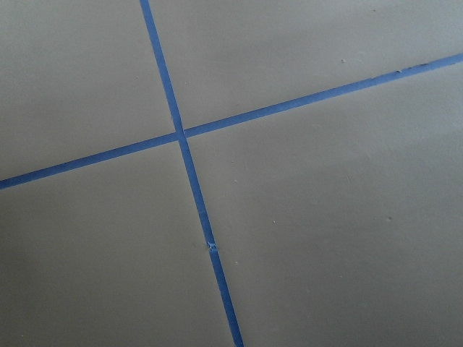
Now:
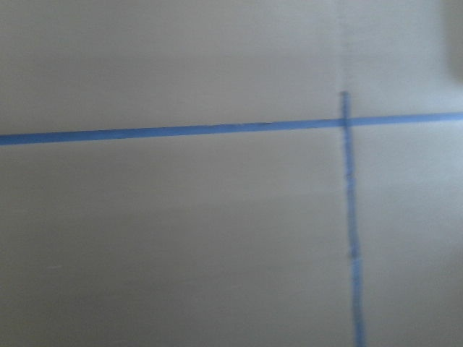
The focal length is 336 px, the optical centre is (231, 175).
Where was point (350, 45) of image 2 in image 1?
out of view
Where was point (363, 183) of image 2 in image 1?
out of view
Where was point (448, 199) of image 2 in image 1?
out of view
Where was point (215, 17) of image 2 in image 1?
out of view
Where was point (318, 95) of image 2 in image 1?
[446, 34]
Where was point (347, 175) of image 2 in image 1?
out of view
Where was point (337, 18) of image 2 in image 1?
out of view
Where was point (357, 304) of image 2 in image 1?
out of view
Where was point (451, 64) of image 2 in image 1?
out of view
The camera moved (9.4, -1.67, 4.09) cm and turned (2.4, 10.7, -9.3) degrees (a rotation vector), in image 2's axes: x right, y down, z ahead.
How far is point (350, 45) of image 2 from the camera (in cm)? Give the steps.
Match in image 1: out of view, so can't triangulate
Estimated depth ≈ 41.9 cm
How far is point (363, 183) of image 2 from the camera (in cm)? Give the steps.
Match in image 1: out of view, so can't triangulate
Estimated depth ≈ 41.2 cm
